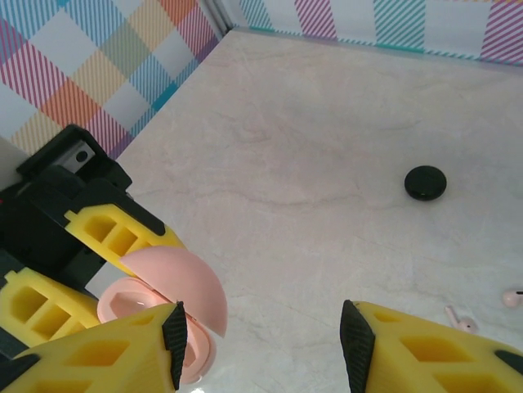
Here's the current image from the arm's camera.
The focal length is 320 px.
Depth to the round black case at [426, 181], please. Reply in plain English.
411mm or so.

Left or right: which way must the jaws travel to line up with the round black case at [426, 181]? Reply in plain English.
For the round black case at [426, 181], it's right.

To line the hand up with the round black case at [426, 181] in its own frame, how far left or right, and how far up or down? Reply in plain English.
The gripper should go 214mm right and 90mm down.

